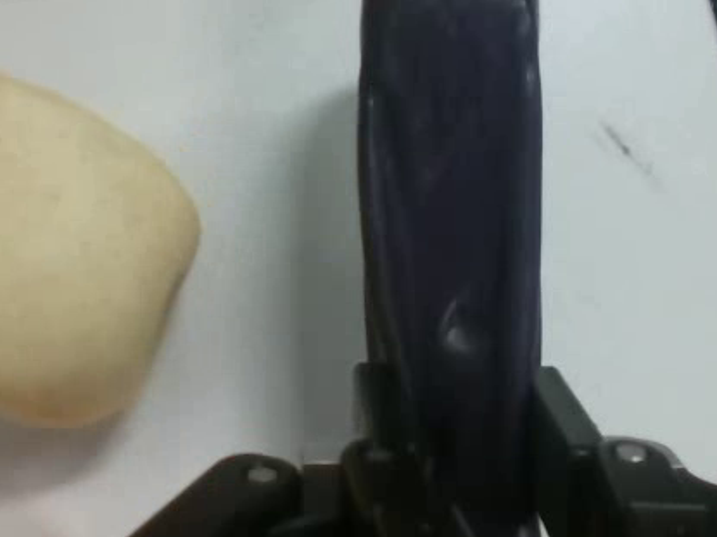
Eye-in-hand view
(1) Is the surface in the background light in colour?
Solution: Yes, it's pale.
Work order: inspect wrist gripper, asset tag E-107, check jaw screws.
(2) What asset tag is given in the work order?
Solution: The asset tag given is E-107.
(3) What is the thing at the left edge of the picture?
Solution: A smooth, rounded, pale yellow-tan object, possibly a potato or fruit
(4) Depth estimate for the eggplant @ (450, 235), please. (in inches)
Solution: Around 6.9in
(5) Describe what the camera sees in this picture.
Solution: A long, dark purple item that looks like an eggplant is between the black jaws of a gripper, over a pale, plain surface. A smooth, rounded, pale yellow-tan item is partly in view. There is also a small dark mark on the surface.
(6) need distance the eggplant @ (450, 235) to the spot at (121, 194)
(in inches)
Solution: Around 2.6in
